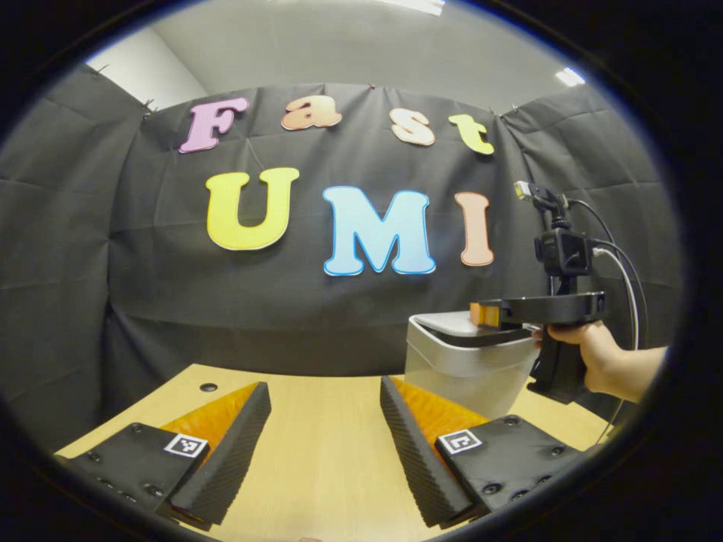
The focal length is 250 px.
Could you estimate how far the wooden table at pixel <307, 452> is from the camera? 371 millimetres
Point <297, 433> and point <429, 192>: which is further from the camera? point <429, 192>
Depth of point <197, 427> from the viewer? 66 millimetres
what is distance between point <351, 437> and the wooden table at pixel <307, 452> 113 millimetres
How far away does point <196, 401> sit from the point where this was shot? 479 millimetres
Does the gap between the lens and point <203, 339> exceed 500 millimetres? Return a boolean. true
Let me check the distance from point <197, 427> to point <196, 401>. 672 millimetres
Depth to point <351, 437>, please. 439 millimetres
